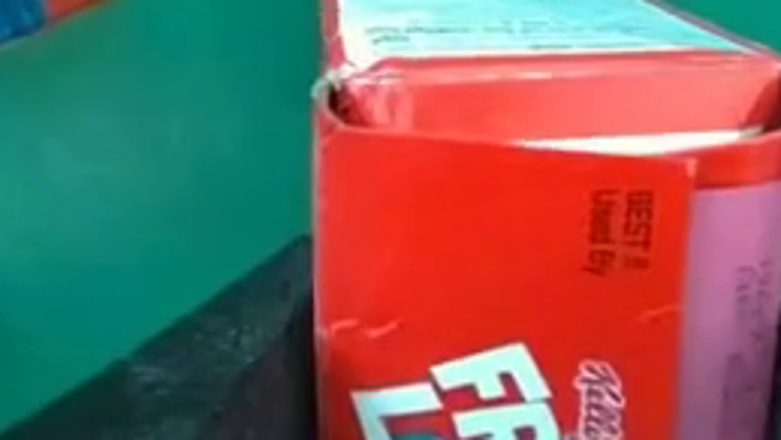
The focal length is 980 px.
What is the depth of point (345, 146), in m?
0.078
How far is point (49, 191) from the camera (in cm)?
21.3
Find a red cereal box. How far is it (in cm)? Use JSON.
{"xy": [559, 131], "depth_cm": 7.8}
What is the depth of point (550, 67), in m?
0.077
